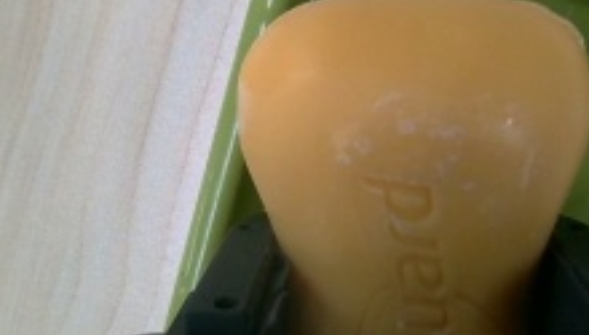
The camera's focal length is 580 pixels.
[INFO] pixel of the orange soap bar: (418,231)
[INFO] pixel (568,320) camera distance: 76 mm.
